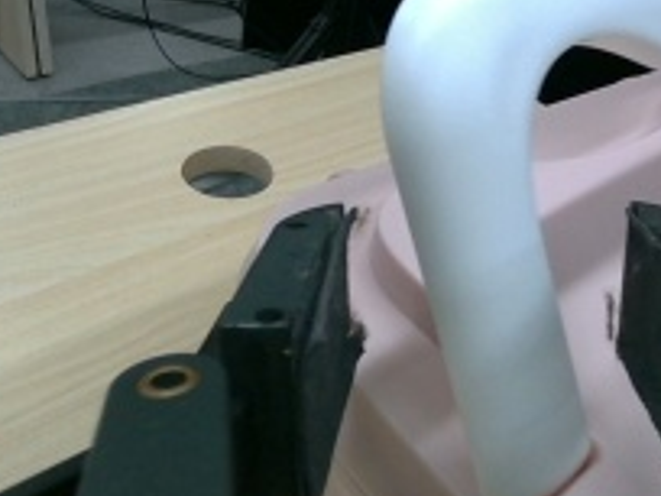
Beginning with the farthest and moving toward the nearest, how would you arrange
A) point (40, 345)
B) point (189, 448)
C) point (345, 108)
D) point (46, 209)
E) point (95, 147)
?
1. point (345, 108)
2. point (95, 147)
3. point (46, 209)
4. point (40, 345)
5. point (189, 448)

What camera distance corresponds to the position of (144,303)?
32.4 centimetres

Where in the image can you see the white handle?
(507, 222)

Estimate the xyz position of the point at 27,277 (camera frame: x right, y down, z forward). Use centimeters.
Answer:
(-12.9, 1.2, 32.8)

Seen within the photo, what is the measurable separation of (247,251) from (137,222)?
0.056 meters

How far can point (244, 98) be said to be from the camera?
0.463 metres

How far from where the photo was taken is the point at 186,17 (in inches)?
73.74

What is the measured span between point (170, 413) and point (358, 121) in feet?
1.324

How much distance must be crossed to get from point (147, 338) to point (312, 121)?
19.5 centimetres

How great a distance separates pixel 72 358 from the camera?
0.979 ft

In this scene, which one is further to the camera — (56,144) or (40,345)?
(56,144)

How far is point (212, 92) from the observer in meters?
0.462

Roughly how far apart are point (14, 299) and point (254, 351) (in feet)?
0.895

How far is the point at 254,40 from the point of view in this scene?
149.6 cm

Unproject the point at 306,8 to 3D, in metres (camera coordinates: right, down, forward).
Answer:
(-0.047, -0.501, 1.462)

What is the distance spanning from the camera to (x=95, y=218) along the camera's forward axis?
36.1 cm

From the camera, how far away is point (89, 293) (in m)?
0.325

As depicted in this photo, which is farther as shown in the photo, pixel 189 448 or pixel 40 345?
pixel 40 345
